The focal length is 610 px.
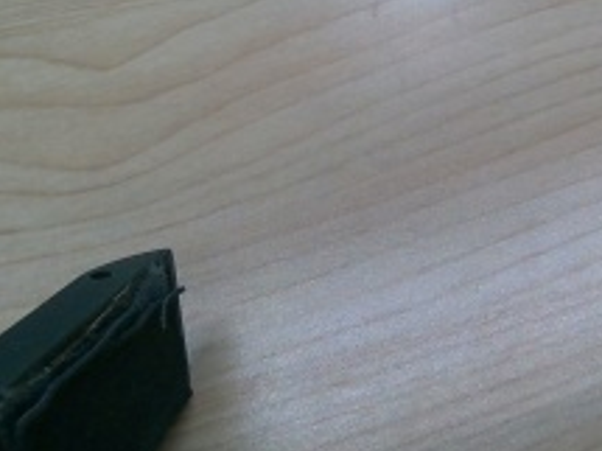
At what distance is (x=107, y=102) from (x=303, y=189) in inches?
1.82

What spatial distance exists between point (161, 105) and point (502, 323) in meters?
0.081

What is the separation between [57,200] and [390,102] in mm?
66

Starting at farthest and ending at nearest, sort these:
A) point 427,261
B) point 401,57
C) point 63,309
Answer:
1. point 401,57
2. point 427,261
3. point 63,309

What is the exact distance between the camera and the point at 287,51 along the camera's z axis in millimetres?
133

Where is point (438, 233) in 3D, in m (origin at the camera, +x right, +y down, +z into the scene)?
(0.025, 0.001, 0.107)

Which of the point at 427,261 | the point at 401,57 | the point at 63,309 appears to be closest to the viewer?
the point at 63,309

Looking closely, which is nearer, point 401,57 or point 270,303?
point 270,303

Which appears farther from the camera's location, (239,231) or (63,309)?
(239,231)

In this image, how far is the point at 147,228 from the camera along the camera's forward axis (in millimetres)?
119

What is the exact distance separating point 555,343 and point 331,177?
51 millimetres

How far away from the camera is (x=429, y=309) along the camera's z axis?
0.332ft

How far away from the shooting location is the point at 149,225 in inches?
4.67

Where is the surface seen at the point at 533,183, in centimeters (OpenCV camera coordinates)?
(4.3, -0.8, 10.9)

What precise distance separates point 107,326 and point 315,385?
0.038m

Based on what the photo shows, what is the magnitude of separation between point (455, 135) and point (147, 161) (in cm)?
6.0

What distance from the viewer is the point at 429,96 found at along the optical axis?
12.1 cm

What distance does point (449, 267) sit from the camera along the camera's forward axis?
10.4 cm

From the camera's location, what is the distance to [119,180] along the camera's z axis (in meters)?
0.124

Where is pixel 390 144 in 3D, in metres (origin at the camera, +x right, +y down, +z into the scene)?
(0.018, -0.016, 0.118)

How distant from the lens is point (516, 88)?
0.119 m

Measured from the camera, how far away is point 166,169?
124 mm
